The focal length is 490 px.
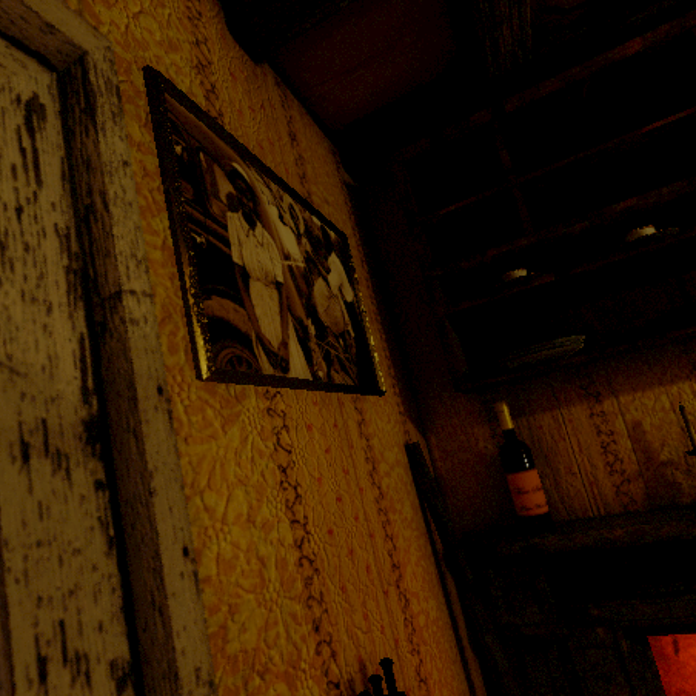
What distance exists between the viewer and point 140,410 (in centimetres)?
57

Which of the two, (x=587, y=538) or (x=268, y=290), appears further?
(x=587, y=538)

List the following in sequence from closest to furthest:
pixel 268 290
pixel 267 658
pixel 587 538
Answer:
pixel 267 658 < pixel 268 290 < pixel 587 538

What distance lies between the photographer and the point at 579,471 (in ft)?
6.19

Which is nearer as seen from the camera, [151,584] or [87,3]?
[151,584]

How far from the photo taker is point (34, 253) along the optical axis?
0.54 m

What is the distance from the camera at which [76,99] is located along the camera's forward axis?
2.16 feet

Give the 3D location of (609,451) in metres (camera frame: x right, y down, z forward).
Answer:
(0.92, 0.38, 1.86)

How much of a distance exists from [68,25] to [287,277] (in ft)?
2.19

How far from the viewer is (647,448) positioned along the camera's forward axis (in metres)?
1.82

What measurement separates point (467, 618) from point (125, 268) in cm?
184

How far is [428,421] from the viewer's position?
209cm

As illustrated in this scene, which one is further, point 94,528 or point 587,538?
point 587,538

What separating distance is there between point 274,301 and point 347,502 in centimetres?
51

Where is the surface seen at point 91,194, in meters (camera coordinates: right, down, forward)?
(-0.34, -0.20, 0.63)

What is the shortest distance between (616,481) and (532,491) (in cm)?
31

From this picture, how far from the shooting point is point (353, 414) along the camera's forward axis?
138 centimetres

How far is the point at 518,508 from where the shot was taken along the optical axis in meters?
1.81

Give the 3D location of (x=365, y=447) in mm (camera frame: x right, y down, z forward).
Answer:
(44, 284, 1399)

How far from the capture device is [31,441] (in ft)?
1.53

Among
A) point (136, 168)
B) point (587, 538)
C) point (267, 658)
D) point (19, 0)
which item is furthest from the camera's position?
point (587, 538)

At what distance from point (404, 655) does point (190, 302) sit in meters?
1.02

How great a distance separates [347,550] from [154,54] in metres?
1.10
